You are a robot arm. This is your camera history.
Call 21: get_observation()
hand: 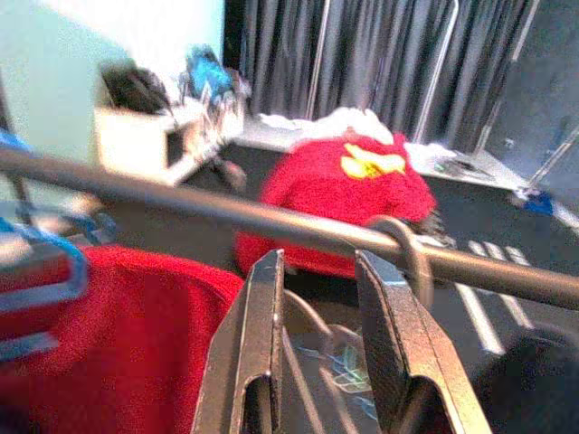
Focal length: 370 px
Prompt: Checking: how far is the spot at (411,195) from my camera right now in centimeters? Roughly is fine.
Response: 132

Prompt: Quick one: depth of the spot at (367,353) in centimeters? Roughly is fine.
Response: 9

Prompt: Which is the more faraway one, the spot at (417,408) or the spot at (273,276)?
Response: spot at (273,276)

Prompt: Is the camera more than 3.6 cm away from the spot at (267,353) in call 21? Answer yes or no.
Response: Yes

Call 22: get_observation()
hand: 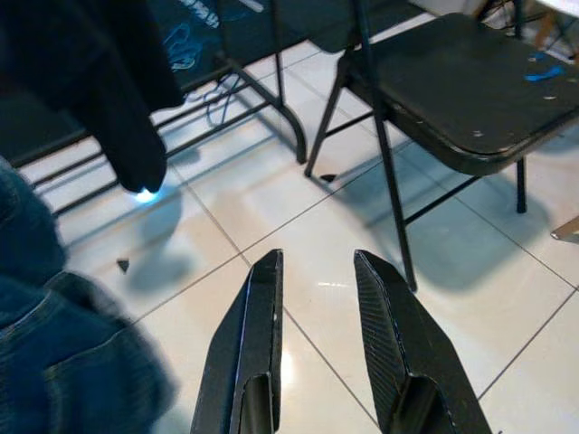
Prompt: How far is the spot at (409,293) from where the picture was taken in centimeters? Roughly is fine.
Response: 9

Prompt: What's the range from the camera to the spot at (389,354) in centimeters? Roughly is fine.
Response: 8

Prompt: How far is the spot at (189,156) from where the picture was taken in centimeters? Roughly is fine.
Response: 110

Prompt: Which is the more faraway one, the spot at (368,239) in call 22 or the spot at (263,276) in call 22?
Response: spot at (368,239) in call 22

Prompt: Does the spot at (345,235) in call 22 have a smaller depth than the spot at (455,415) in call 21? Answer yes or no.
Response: No

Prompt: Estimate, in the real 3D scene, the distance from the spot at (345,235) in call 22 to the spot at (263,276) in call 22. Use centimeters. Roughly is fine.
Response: 84

